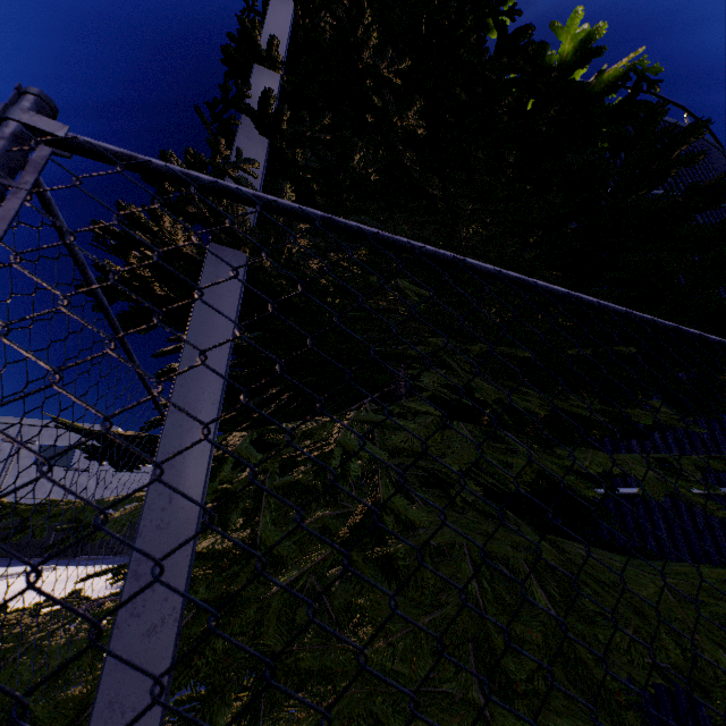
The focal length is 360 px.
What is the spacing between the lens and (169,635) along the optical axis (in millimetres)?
1078

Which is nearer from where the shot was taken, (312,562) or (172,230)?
(172,230)

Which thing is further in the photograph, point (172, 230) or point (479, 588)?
point (479, 588)

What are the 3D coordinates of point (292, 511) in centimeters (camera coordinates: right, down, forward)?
(-55, 114, 281)

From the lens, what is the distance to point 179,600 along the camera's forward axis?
112 centimetres

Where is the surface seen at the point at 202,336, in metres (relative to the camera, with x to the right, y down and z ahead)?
(-0.66, -0.11, 1.49)

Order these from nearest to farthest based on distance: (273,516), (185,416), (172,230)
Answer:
(185,416)
(172,230)
(273,516)

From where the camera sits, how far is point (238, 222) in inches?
61.6

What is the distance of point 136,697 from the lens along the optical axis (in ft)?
3.29

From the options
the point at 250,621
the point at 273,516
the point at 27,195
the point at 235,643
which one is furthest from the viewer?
the point at 273,516

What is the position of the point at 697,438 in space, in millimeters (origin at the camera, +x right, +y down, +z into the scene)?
(5101, 1152, 5543)

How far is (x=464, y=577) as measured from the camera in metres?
2.06

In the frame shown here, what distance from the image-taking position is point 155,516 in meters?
1.19

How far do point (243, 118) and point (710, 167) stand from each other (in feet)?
39.5

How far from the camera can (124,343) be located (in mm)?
1567

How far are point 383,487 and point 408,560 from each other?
485 mm

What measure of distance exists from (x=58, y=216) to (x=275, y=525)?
2143 millimetres

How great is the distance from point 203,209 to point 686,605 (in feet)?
9.73

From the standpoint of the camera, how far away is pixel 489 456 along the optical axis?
227cm

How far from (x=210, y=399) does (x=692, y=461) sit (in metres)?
2.72

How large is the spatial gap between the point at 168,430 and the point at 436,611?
64.4 inches

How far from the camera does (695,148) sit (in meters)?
9.23

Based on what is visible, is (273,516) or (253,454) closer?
(253,454)
